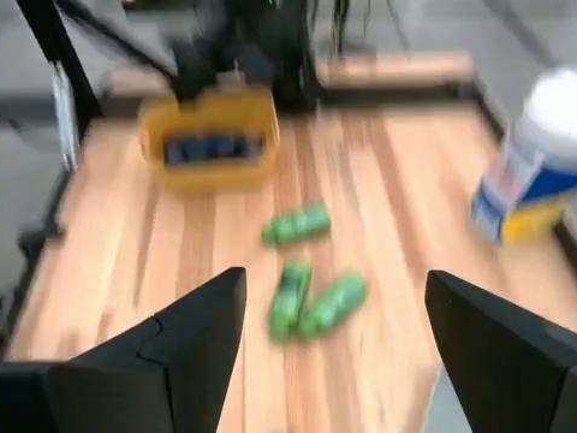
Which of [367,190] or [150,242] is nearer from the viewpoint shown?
[150,242]

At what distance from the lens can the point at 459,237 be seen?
0.561 metres

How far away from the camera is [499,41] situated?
8.983 feet

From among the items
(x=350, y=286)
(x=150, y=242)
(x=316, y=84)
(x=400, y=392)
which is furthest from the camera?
(x=316, y=84)

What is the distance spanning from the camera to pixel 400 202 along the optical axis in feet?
1.979

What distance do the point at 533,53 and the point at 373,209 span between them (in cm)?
280.2

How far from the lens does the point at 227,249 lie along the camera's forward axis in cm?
55.2

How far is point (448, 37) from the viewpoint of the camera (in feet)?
9.055

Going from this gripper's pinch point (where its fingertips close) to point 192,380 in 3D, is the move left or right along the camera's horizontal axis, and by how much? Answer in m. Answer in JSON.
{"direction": "left", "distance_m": 0.031}

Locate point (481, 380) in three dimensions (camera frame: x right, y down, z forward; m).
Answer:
(0.040, 0.034, 0.079)

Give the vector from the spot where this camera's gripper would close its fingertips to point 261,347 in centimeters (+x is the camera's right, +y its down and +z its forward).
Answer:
(-4.6, 13.5, 35.5)

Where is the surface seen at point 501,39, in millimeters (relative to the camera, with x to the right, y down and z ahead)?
(1539, -1279, 2762)

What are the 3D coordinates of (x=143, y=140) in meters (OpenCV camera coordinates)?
(-0.217, -0.114, 0.594)

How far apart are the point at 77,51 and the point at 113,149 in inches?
7.04

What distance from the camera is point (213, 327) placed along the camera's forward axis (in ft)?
0.260

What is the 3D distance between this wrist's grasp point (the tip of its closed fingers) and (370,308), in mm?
407

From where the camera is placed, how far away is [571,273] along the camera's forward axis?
20.50 inches

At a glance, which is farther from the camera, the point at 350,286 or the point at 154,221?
the point at 154,221

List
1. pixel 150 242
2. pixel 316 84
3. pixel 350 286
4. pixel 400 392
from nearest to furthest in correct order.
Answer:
1. pixel 400 392
2. pixel 350 286
3. pixel 150 242
4. pixel 316 84

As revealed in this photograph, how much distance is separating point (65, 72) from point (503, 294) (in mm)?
749

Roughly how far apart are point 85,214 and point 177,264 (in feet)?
0.577

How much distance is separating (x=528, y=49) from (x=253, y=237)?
2974 millimetres

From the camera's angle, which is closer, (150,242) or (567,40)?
(150,242)

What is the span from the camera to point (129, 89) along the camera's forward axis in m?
0.779

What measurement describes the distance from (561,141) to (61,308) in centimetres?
61.3

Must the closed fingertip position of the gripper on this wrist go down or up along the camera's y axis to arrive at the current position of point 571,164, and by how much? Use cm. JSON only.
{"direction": "up", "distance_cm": 7.6}

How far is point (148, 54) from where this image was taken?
0.655m
